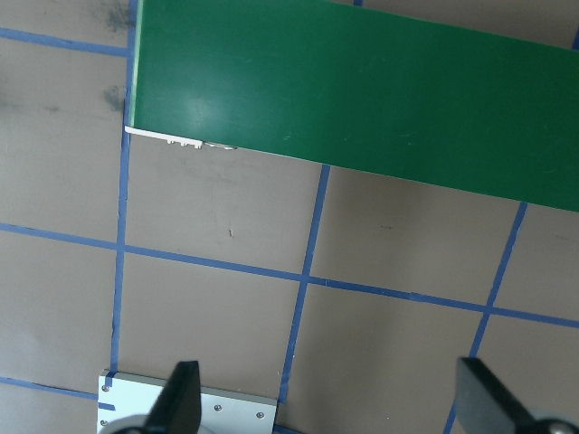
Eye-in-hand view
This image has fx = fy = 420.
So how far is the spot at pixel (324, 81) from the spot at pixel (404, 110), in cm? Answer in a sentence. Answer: My estimate is 8.4 cm.
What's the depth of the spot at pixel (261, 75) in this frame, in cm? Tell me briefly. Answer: Roughly 40.8 cm.
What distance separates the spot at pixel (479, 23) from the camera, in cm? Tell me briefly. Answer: Depth: 44.9 cm.
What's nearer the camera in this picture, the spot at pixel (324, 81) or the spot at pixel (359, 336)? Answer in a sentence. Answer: The nearer one is the spot at pixel (324, 81).
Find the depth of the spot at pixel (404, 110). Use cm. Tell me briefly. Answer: Approximately 41.0 cm.
